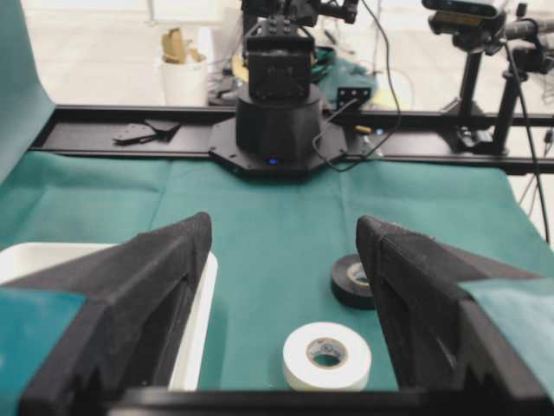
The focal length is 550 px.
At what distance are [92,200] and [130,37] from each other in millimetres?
2665

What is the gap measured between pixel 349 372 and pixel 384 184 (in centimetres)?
61.7

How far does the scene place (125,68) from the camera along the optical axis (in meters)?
2.64

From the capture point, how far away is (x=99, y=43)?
117.21 inches

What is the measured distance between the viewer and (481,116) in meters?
0.81

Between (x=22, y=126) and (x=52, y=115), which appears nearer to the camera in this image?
(x=22, y=126)

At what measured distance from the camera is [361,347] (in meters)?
0.09

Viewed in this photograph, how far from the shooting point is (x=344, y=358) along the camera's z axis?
88 millimetres

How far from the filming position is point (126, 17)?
333.9 centimetres

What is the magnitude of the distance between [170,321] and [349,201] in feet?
1.88

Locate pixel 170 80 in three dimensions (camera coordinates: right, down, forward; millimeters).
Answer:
(-245, -311, 1385)

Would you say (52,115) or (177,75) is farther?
(177,75)

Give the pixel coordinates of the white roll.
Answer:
(298, 357)

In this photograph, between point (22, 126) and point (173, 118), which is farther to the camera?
point (173, 118)

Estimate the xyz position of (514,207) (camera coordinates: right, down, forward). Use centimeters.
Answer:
(29.0, 0.5, 64.7)

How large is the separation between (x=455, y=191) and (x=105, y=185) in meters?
0.43

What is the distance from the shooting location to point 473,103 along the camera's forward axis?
81.3 cm

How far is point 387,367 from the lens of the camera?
89 mm
